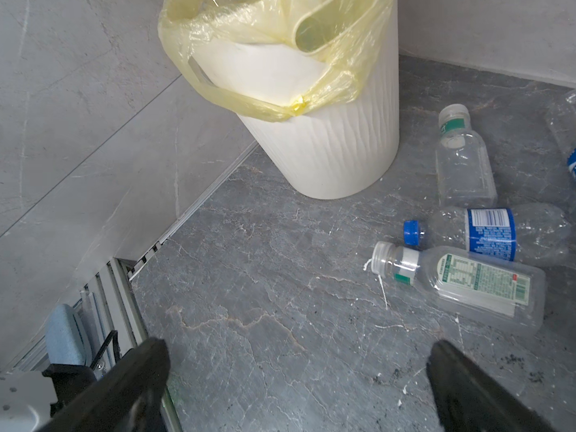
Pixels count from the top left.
In image coordinates, is the white-capped bottle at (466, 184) located right or left of the yellow bag at (272, 24)?

right

For reaching the white-capped bottle, does the yellow bag at (272, 24) go up or down in the picture?

down

To reach the white-capped bottle, which is stationary, would the yellow bag at (272, 24) move closer to the camera or farther from the camera?

farther

